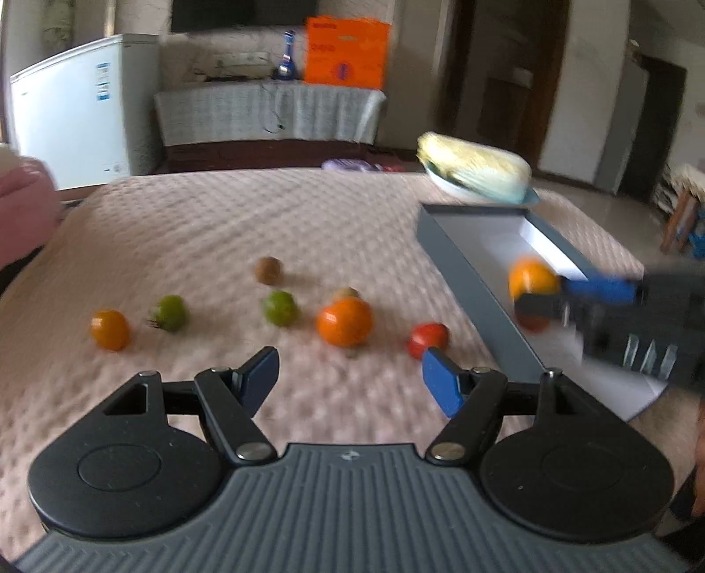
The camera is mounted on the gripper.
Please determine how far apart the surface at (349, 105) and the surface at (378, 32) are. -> 42.7 cm
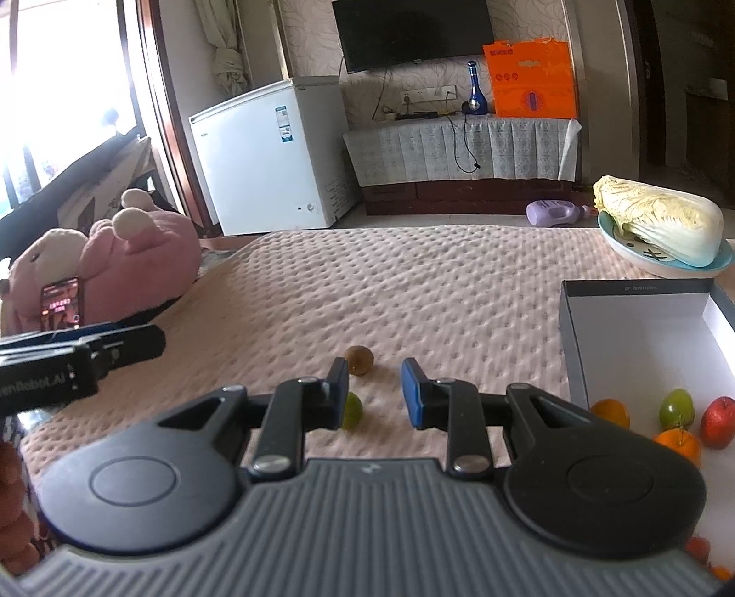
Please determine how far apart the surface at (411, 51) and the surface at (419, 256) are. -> 179.0 cm
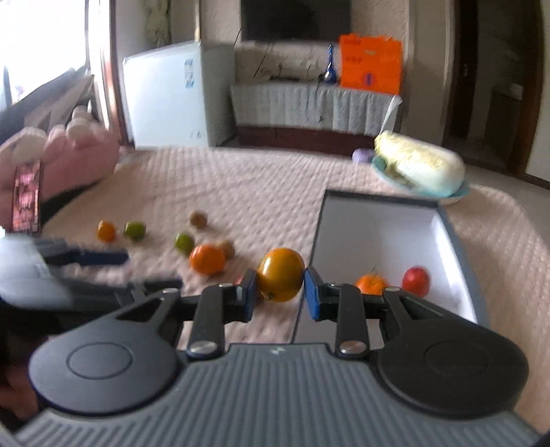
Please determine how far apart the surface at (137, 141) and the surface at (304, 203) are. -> 214.1 cm
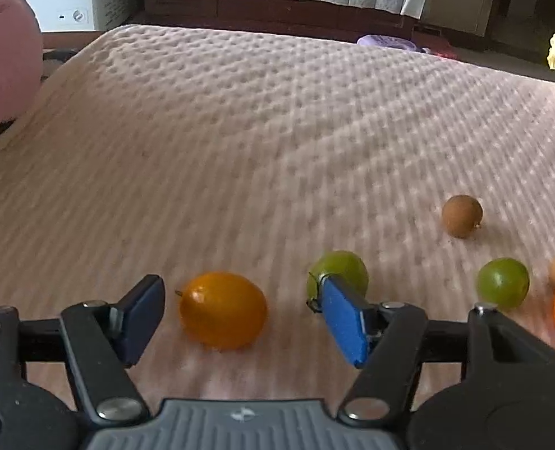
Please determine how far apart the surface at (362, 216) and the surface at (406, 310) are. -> 13.3 cm
